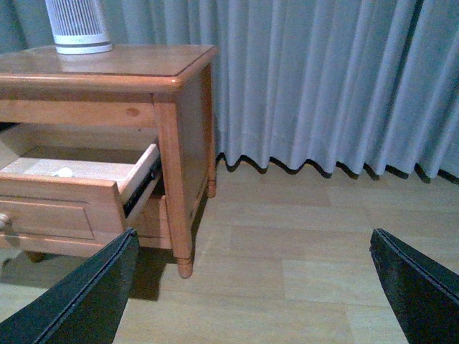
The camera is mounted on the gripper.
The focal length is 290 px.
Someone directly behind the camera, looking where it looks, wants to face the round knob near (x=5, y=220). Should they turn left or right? Left
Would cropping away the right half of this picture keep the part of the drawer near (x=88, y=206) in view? Yes
